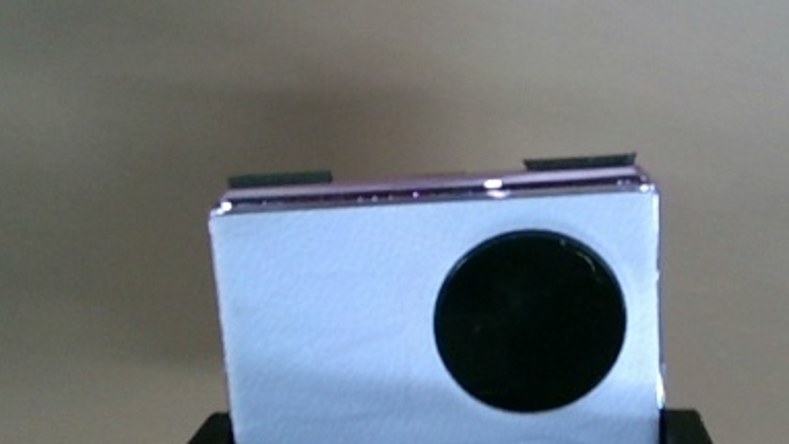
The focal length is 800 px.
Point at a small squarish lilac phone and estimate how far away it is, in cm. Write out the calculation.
Pixel: (443, 352)
Opposite edges: (230, 398), (661, 388)
Apparent span = √((661 − 230)² + (398 − 388)²) = 431 px
True span ≈ 7.3 cm
Distance = focal length × true span ÷ apparent span = 800 × 7.3 ÷ 431 = 13.5 cm
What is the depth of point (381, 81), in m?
0.245
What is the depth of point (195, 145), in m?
0.242
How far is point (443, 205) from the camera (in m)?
0.130
